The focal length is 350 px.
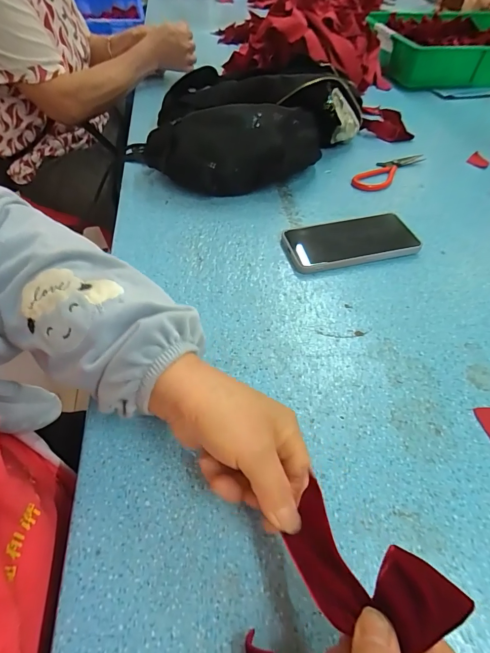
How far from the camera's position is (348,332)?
36.3 cm

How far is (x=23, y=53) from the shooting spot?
24.24 inches

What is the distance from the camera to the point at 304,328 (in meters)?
0.367

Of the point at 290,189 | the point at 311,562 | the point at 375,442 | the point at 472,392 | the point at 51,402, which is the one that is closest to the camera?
the point at 311,562

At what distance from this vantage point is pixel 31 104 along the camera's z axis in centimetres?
73.5

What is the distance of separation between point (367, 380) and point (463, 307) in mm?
157

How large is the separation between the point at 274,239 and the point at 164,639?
0.399 m

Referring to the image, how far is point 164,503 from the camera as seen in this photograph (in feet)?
0.855

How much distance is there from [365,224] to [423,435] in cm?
28.1

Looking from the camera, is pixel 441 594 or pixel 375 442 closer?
pixel 441 594

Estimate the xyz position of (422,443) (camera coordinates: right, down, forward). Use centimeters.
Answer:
(14.8, 9.8, 29.1)

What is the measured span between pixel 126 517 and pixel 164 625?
0.227 ft

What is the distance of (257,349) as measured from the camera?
0.348m

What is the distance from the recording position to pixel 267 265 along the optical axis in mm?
427

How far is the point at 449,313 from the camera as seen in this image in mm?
381

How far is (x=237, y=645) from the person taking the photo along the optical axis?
0.697 ft

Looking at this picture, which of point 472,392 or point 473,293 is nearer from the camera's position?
point 472,392

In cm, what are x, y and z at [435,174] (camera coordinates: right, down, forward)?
(31.4, -25.1, 57.6)

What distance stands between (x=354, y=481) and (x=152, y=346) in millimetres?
187

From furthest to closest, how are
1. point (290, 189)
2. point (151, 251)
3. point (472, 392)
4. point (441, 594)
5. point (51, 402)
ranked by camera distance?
point (290, 189) > point (151, 251) > point (51, 402) > point (472, 392) > point (441, 594)

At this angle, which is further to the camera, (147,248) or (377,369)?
(147,248)

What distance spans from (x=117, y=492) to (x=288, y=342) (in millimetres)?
200

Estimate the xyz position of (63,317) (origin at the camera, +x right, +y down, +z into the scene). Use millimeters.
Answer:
(-121, -6, 234)
